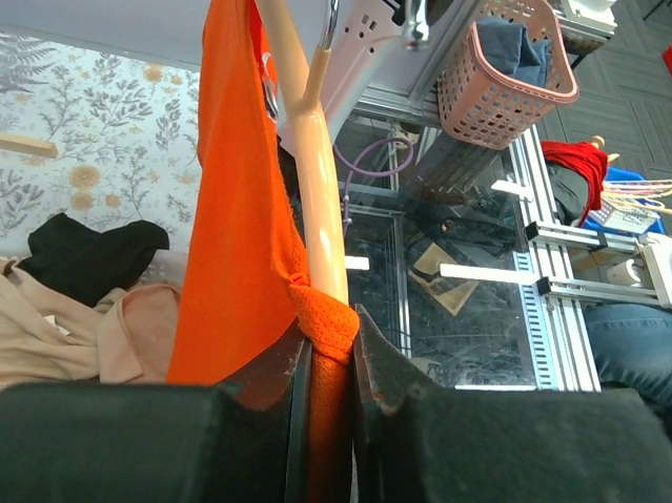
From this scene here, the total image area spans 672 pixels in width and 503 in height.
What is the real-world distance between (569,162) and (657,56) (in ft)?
8.750

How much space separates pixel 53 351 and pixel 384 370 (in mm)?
410

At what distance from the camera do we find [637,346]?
0.710 m

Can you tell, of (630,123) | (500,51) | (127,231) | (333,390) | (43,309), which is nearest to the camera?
(333,390)

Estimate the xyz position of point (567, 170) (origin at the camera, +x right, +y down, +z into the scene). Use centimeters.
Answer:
(68.5, -24.0, 119.6)

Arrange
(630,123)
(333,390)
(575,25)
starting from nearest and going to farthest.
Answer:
(333,390)
(575,25)
(630,123)

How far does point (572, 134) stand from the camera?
2289 mm

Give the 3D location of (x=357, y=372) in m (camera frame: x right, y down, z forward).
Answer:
(0.004, 0.025, 0.085)

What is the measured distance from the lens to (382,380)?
0.078m

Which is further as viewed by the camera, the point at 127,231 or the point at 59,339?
the point at 127,231

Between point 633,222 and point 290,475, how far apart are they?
5.959 feet

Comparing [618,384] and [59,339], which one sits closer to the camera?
[59,339]

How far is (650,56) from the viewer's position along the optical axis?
9.573 feet

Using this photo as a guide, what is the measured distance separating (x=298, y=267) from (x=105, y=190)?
0.568m

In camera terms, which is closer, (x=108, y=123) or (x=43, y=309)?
(x=43, y=309)

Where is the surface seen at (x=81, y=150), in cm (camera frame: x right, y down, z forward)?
(-37.7, -14.9, 60.3)

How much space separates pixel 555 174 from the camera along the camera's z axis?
1.178 m

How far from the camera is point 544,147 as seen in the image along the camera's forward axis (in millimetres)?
1240

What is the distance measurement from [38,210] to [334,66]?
0.440 metres

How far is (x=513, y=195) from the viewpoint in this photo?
0.810m

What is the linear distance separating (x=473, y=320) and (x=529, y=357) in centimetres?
11.2

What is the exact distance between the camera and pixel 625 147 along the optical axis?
2.385m

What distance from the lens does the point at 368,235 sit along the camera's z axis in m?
0.679
